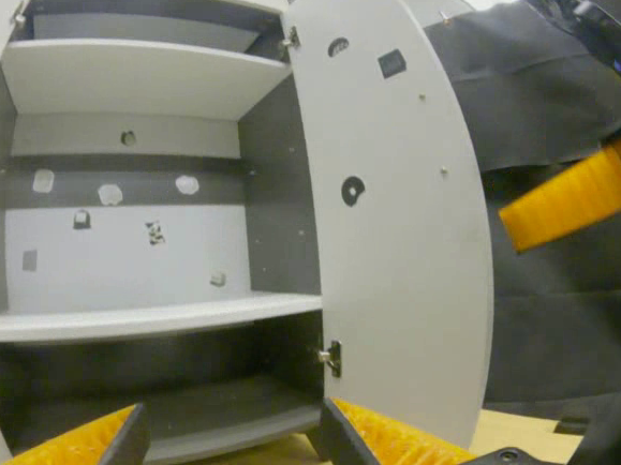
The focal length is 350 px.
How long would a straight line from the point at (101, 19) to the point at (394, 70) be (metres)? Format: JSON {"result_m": 0.523}
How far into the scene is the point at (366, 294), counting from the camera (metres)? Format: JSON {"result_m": 0.397}
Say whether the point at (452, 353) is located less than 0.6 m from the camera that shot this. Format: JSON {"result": true}
